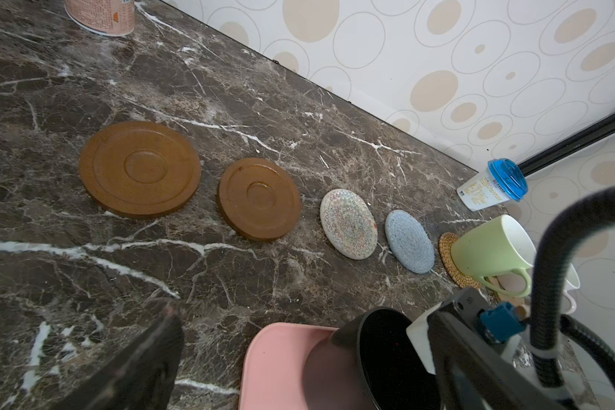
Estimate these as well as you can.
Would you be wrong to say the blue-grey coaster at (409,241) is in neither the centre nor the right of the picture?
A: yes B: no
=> A: yes
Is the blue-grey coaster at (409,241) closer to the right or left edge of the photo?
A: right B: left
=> A: right
